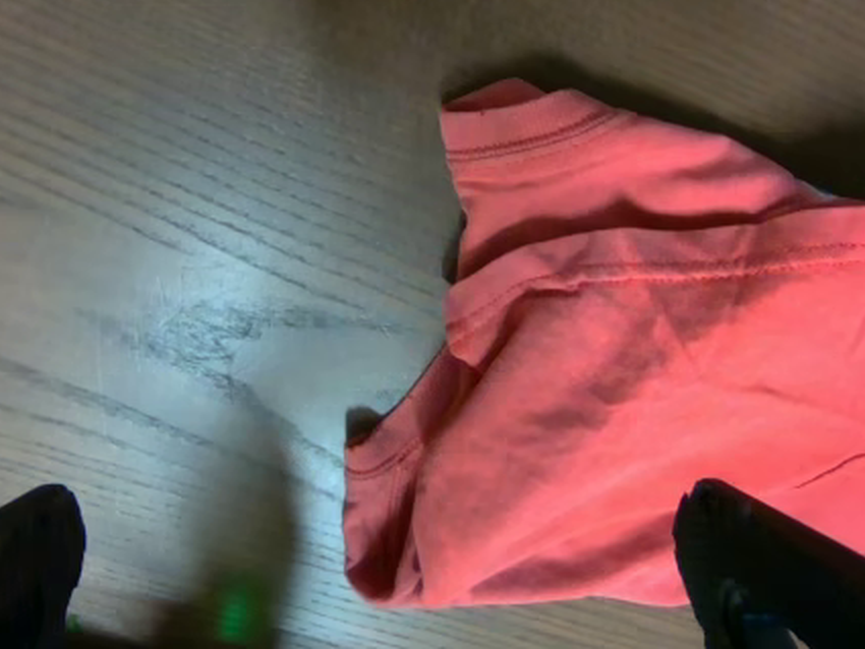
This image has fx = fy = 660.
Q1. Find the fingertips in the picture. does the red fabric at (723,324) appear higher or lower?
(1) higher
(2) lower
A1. 1

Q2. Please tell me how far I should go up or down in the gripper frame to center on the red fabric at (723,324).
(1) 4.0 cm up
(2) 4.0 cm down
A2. 2

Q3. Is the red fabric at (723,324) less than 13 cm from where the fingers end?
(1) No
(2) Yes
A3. 1

